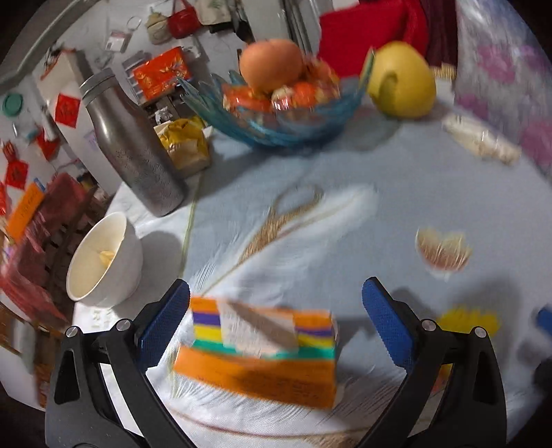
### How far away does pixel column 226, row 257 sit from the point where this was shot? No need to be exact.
About 194 millimeters from the camera.

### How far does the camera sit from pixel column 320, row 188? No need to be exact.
That's 221 millimeters.

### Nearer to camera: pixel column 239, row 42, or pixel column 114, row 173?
Pixel column 239, row 42, I think.

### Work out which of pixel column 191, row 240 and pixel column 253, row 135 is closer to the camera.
Pixel column 191, row 240 is nearer.

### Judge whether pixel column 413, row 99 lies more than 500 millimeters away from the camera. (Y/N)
N

